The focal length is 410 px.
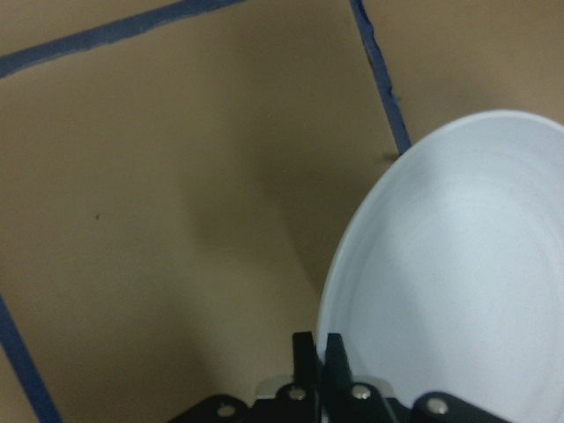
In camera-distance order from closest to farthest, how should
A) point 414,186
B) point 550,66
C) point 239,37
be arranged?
1. point 414,186
2. point 239,37
3. point 550,66

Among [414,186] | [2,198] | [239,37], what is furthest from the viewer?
[239,37]

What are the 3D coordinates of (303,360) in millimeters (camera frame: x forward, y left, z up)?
(135, -6, -49)

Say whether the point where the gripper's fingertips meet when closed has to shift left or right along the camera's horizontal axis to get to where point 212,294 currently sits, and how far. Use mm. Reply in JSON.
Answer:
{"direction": "left", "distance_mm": 53}

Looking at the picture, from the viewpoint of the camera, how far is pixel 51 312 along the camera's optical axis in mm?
214

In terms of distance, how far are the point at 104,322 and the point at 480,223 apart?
7.96 inches

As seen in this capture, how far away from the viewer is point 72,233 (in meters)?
0.215

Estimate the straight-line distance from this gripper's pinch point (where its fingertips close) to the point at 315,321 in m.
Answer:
0.087

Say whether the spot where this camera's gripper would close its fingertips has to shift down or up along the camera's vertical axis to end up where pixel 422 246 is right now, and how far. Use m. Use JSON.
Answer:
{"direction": "up", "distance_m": 0.042}

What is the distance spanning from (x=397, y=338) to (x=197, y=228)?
12.0cm

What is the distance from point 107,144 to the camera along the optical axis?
0.217 metres

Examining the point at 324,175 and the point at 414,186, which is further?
the point at 324,175

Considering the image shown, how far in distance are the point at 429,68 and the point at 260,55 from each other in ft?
0.356

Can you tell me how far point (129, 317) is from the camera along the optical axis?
0.733ft

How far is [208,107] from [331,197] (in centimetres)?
8.9

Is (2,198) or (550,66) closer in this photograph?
(2,198)

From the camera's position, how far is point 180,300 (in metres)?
0.229

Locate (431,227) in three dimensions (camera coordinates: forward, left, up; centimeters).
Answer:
(19.2, -6.9, -0.7)

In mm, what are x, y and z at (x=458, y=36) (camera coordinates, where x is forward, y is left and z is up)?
(262, -112, 114)

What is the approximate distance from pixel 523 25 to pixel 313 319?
0.785 feet

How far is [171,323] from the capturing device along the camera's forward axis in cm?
22.9

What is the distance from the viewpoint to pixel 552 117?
0.282 m

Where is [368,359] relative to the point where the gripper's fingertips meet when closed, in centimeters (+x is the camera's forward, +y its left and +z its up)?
(2.1, -2.5, -0.7)

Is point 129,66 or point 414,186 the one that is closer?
point 414,186

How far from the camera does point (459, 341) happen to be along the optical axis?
206 millimetres

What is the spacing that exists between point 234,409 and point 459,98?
0.781ft

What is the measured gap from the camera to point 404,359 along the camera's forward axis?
0.626ft
